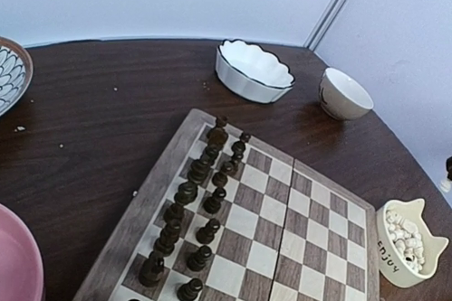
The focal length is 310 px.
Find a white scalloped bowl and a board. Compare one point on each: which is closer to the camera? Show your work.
White scalloped bowl: pixel (250, 65), depth ≈ 51.9 cm
Board: pixel (293, 267), depth ≈ 27.7 cm
Depths: 27.7 < 51.9
Closer: board
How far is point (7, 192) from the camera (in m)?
0.246
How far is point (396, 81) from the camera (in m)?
0.641
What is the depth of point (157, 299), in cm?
21.7
